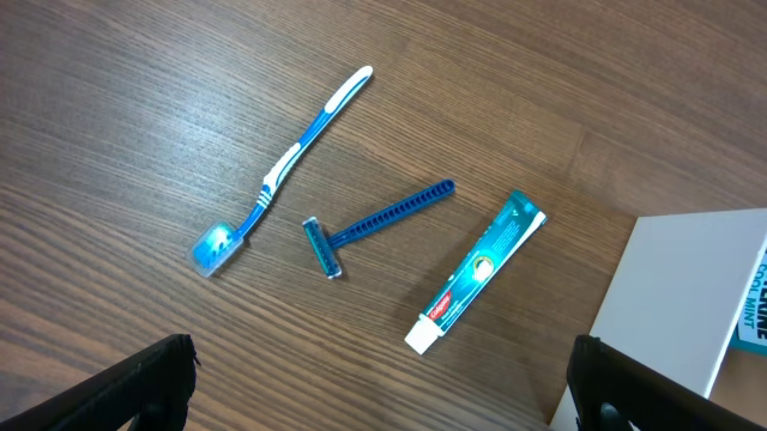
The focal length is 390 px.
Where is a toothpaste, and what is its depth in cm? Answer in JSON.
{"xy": [520, 219], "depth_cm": 29.6}
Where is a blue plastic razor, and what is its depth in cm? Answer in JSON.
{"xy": [440, 190], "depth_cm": 28.7}
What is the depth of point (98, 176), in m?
0.26
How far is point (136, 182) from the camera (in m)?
0.27
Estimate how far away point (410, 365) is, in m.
0.28
